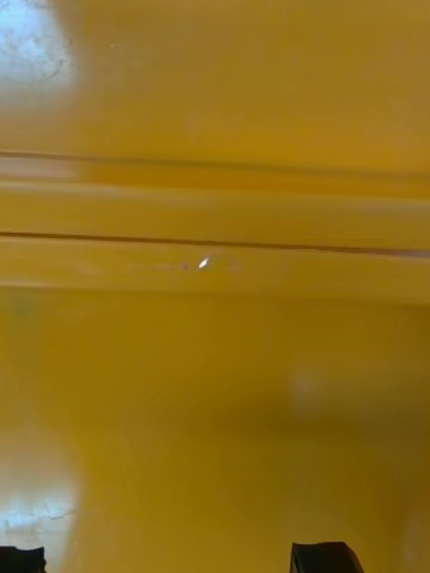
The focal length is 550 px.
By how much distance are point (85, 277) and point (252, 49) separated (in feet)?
0.367

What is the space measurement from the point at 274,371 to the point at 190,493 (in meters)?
0.072

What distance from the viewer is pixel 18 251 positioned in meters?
0.153

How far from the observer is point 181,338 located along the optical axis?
0.764 ft

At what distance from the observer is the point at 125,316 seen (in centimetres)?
22.7

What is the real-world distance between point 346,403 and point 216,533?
0.090 metres

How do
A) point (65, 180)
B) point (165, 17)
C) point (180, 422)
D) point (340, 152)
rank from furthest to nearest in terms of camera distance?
point (180, 422) > point (340, 152) > point (165, 17) > point (65, 180)

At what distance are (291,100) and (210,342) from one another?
0.336 feet

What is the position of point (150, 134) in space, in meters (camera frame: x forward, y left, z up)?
(0.210, 0.025, 0.058)

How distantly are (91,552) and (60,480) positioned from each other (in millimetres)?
43

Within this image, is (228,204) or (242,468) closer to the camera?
(228,204)

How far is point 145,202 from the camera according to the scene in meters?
0.154

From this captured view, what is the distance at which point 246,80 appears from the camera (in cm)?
20.9

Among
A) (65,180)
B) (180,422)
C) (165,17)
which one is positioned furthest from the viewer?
(180,422)

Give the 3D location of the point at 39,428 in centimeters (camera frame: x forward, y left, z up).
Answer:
(23.6, 7.9, -6.4)

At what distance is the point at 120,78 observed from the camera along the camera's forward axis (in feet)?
0.668

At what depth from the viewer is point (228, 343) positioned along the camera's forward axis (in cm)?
23.6

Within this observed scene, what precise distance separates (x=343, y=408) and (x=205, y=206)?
0.137 meters

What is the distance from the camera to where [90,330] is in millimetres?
227

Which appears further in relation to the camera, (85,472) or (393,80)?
(85,472)

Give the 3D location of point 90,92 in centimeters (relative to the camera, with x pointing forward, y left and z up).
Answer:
(20.4, 4.7, 7.3)

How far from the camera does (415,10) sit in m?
0.210

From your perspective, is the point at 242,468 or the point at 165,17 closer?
the point at 165,17
